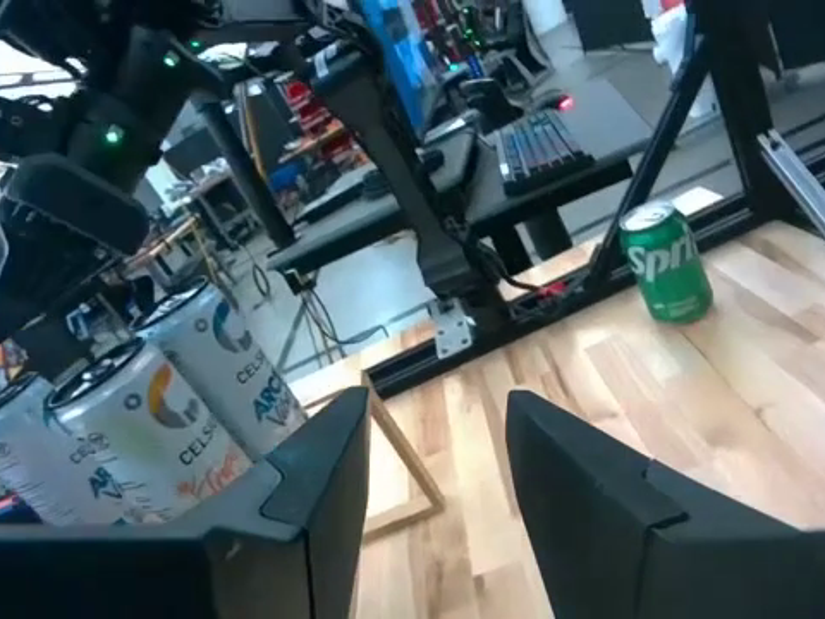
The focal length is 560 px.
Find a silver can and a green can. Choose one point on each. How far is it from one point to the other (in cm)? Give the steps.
Silver can: at (129, 410), depth ≈ 26.3 cm
Green can: at (655, 232), depth ≈ 55.0 cm
Offset in the image plane ≈ 40.8 cm
Depth offset = 55.0 - 26.3 = 28.7 cm
Total distance = sqrt(offset in the image plane^2 + depth offset^2) = sqrt(40.8^2 + 28.7^2) = 49.9 cm
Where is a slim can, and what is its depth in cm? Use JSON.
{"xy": [67, 489], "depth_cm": 37.2}
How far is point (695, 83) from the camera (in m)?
0.609
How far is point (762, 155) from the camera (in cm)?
63.2
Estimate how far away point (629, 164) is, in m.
0.952
